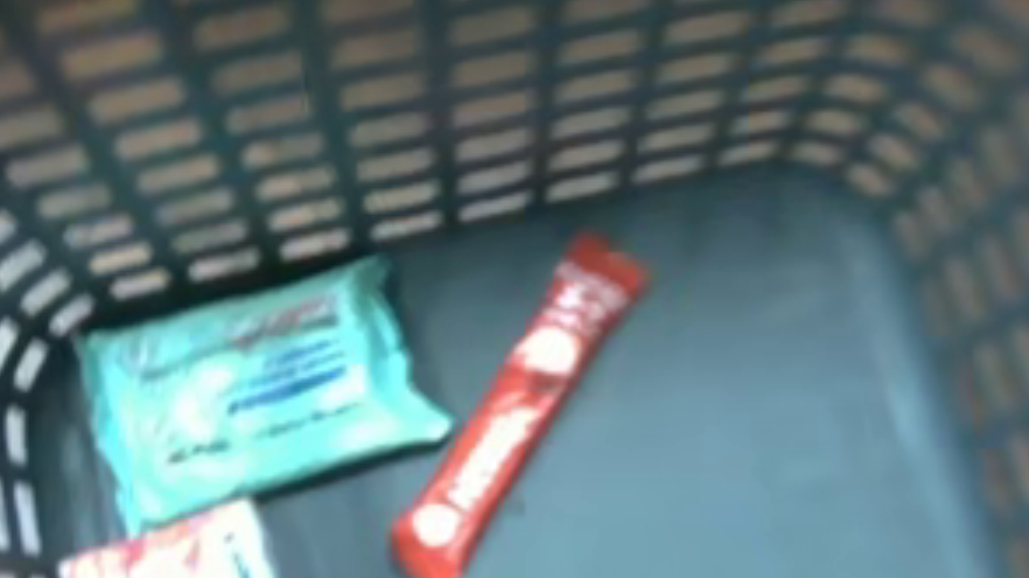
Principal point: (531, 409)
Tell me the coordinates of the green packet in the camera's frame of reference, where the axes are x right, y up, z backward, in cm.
(-10.6, 0.7, -43.5)

